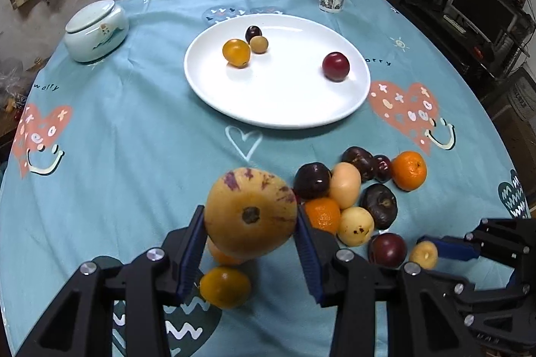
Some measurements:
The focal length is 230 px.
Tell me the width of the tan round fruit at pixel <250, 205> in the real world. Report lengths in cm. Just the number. 4.3
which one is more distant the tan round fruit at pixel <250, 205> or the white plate white plate
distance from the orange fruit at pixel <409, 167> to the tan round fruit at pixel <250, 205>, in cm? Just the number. 20.9
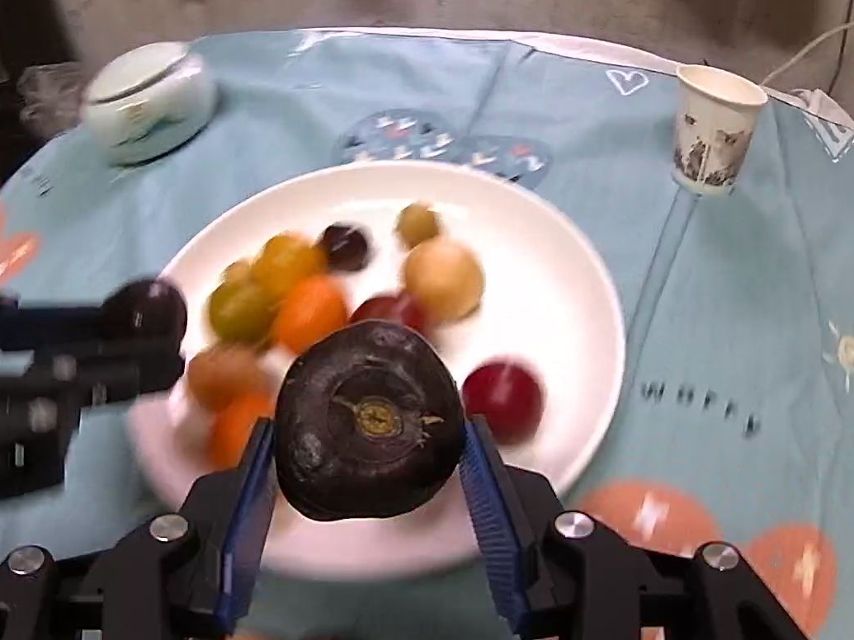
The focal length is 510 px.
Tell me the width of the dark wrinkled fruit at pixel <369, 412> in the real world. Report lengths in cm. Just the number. 4.2
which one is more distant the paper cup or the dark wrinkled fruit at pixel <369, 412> paper cup
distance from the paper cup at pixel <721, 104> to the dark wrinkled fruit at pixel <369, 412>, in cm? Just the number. 31.1
